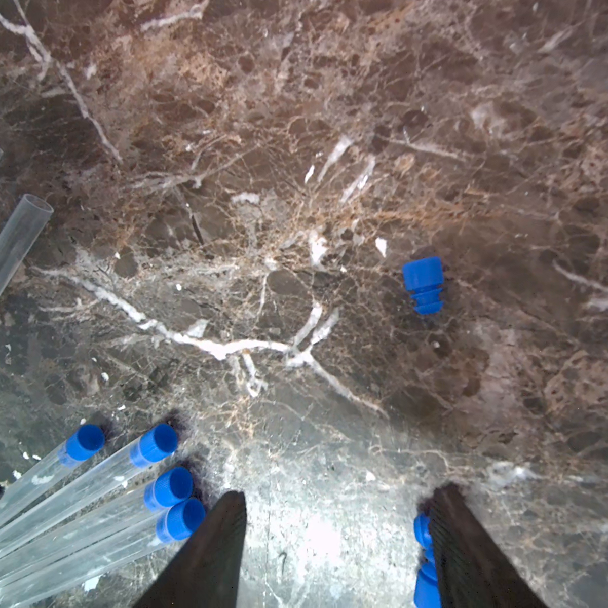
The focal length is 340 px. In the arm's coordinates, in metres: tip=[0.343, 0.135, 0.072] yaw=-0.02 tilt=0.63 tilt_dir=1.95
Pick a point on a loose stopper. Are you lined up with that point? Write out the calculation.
Loose stopper: at (423, 287)
Where the gripper would land, going straight down: (371, 449)
Error right in the picture ≈ 0.025 m
Error up in the picture ≈ 0.065 m
Picture right, in the arm's axes = (cos(yaw), sin(yaw)) = (cos(-0.02), sin(-0.02)) = (1.000, -0.020)
Picture up, in the arm's axes = (-sin(yaw), cos(yaw)) = (0.020, 1.000)
Move = error right × picture right + error up × picture up = 0.025 × (1.000, -0.020) + 0.065 × (0.020, 1.000) = (0.026, 0.065) m
Target = tip + move = (0.343, 0.135) + (0.026, 0.065) = (0.369, 0.200) m
Length of the move = √(0.026² + 0.065²) = 0.070 m
Lined up (within 0.02 m)? 0.070 ≥ 0.02, so no
